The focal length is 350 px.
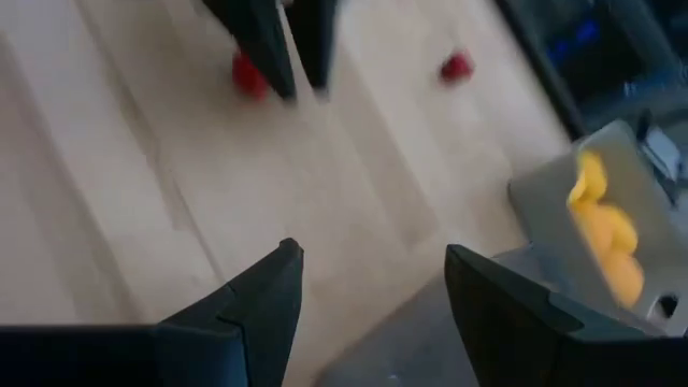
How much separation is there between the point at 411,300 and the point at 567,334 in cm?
22.8

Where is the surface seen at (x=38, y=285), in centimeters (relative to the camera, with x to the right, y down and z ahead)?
(-15.5, 4.5, 17.4)

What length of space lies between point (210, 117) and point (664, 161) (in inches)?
120.74

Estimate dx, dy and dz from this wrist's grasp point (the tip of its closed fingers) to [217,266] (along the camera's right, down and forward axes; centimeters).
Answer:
(-9.1, 2.6, 10.8)

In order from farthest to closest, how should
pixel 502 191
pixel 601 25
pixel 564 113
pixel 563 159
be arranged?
pixel 601 25, pixel 564 113, pixel 502 191, pixel 563 159

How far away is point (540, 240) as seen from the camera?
36.5 cm

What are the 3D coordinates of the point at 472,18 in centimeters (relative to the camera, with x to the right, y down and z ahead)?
(16.4, -22.9, 45.2)

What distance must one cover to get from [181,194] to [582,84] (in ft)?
8.057

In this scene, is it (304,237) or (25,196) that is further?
(304,237)

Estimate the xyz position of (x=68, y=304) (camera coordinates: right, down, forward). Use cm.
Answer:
(-14.2, 5.6, 17.7)

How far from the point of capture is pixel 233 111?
0.831 feet

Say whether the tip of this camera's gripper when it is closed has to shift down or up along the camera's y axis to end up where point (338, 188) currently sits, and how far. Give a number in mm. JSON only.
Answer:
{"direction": "up", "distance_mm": 23}

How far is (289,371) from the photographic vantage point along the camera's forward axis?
219mm

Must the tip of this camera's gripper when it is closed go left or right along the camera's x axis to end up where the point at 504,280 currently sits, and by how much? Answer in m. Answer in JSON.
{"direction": "right", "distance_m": 0.026}

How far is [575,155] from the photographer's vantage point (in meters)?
0.320

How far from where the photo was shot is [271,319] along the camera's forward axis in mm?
72

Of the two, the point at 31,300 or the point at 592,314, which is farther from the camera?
the point at 31,300

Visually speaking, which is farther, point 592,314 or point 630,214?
point 630,214

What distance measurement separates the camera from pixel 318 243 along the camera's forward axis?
254mm

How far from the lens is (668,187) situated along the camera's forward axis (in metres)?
2.352

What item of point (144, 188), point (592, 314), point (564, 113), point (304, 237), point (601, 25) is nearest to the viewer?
point (592, 314)

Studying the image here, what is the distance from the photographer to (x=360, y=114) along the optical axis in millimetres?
311

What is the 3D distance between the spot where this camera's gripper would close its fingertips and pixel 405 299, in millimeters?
182

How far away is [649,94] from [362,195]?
100.17 inches

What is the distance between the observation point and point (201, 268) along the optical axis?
212mm

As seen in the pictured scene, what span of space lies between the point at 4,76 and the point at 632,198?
22.05 inches

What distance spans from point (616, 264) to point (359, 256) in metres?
0.273
